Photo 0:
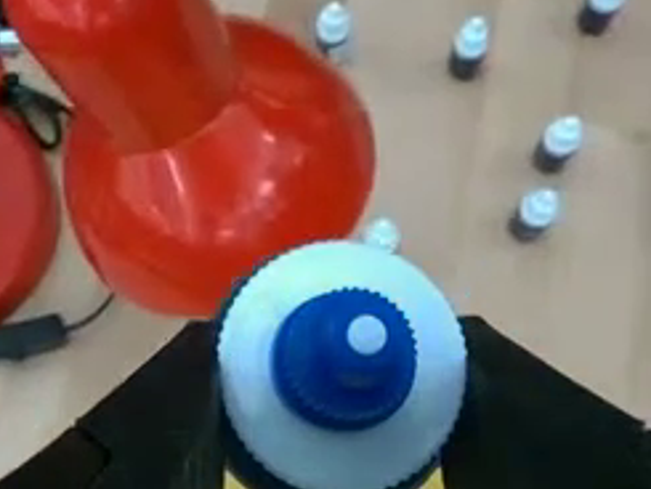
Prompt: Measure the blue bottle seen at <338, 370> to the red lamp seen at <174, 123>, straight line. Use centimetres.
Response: About 19.2 centimetres, straight-line.

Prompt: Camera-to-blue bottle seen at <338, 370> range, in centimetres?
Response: The depth is 8.6 centimetres.

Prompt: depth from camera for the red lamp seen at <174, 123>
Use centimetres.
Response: Around 26.5 centimetres.

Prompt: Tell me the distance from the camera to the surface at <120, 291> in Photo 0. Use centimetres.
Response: About 32.0 centimetres.

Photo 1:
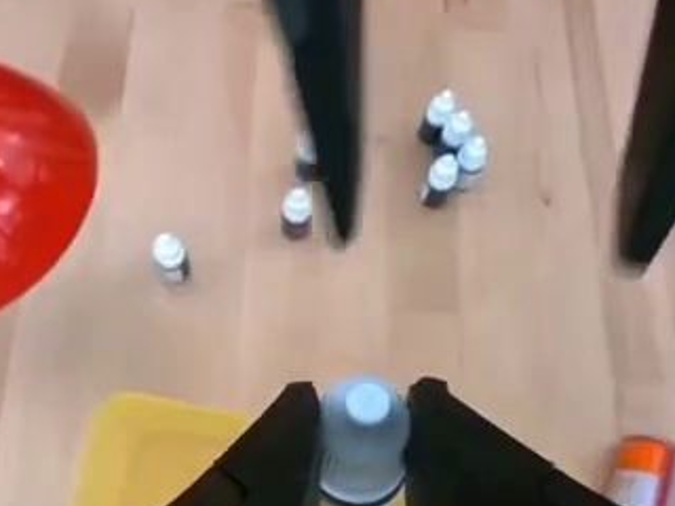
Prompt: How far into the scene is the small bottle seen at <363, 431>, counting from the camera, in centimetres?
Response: Close to 9.7 centimetres.

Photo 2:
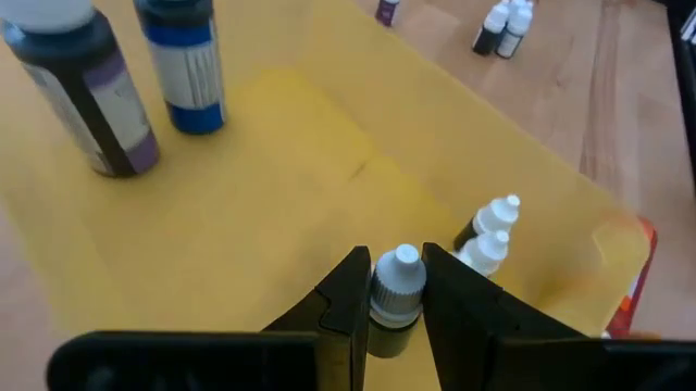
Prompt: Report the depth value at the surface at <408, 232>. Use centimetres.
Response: The depth is 20.4 centimetres.

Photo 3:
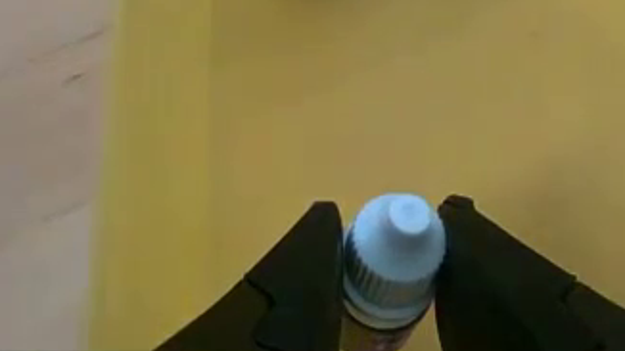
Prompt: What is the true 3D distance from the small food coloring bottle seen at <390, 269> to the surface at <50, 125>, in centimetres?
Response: 11.9 centimetres

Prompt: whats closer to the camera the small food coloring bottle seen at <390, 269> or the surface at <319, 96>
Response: The small food coloring bottle seen at <390, 269>, I think.

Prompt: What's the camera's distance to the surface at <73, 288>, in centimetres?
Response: Maybe 15.6 centimetres.

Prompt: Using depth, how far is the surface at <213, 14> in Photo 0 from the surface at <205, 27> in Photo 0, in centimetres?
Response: The distance is about 0.7 centimetres.

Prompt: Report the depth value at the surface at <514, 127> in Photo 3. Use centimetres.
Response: Estimated at 17.1 centimetres.

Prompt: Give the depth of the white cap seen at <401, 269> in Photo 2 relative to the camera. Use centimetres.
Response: Estimated at 8.9 centimetres.

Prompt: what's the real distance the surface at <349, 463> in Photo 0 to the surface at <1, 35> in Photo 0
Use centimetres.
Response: Roughly 23.0 centimetres.

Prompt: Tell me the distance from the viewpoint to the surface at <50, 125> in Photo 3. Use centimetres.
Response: Roughly 17.0 centimetres from the viewpoint.

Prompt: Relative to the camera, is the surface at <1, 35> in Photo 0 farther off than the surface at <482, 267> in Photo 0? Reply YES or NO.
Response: NO

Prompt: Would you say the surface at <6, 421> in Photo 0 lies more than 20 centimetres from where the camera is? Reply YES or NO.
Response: YES

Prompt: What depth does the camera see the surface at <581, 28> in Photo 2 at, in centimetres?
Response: Looks like 41.4 centimetres.

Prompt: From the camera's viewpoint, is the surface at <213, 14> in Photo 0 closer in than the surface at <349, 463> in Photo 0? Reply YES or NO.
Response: NO

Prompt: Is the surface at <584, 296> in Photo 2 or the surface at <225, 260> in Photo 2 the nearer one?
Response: The nearer one is the surface at <584, 296> in Photo 2.

